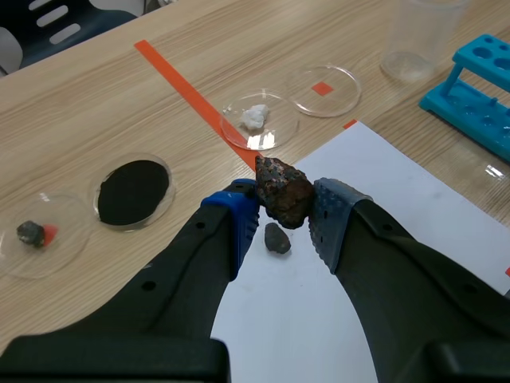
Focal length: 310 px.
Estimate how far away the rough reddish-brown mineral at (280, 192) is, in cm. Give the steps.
True span: about 2.9 cm
Endpoints: (256, 178), (310, 209)
Span in pixels = sqrt((310 - 256)^2 + (209 - 178)^2) = 62 px
Distance from the camera = focal length * true span / span in pixels = 310 * 2.9 / 62 = 14.5 cm
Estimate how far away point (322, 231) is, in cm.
13.8
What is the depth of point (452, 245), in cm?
27.7
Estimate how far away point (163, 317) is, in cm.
7.0
